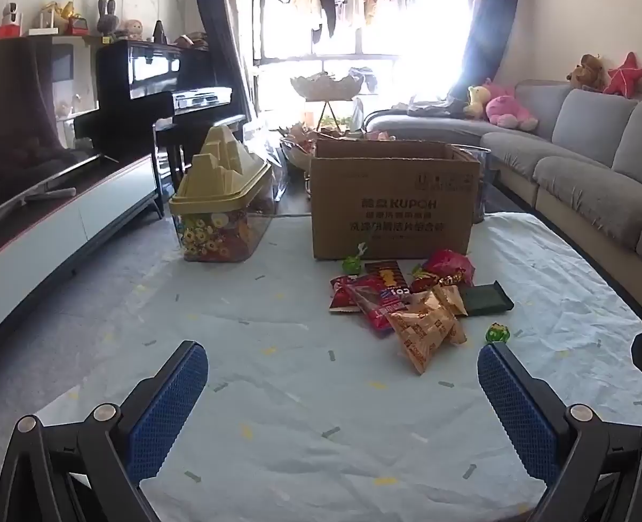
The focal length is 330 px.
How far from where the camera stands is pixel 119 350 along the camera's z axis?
31.6 cm

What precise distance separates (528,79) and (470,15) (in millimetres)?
819

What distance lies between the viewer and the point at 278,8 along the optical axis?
3.241m

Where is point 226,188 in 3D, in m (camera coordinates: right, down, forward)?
(-0.136, -0.102, 0.448)

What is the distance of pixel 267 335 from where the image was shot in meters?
0.346

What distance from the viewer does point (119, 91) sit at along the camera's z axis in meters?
1.432

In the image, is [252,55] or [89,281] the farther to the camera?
[252,55]

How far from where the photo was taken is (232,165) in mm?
483

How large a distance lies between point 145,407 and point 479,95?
9.703 feet

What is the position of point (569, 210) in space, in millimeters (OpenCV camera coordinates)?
(992, -199, 1031)

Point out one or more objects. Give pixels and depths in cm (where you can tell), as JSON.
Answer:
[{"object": "table", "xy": [293, 448], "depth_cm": 22.7}, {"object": "clear gold-lidded bin", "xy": [221, 213]}]

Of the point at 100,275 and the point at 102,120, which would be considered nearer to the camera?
the point at 100,275

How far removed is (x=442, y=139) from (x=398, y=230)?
1.790 metres

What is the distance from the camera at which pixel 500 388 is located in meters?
0.084

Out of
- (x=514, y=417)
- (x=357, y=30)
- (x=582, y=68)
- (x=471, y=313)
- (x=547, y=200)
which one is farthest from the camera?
(x=357, y=30)

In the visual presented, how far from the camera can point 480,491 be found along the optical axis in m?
0.175

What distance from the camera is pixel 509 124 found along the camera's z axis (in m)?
1.973

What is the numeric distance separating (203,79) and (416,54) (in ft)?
8.562
